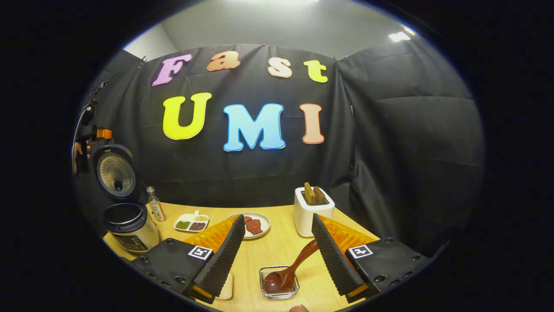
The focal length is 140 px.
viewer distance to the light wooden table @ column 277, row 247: 0.39 m
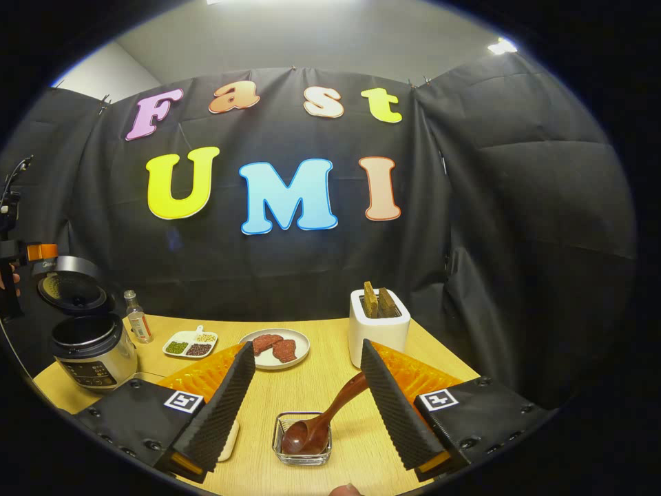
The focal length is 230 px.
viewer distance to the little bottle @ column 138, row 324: 0.45 m
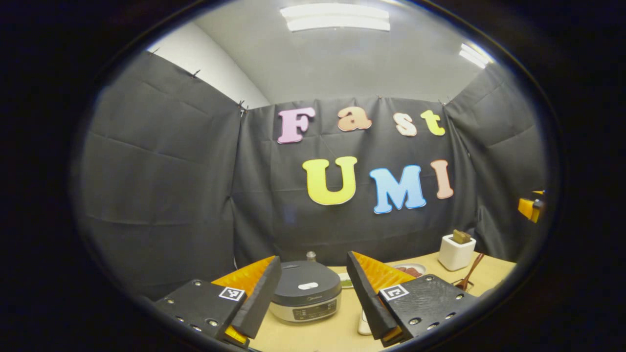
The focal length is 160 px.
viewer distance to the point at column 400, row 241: 0.82 m
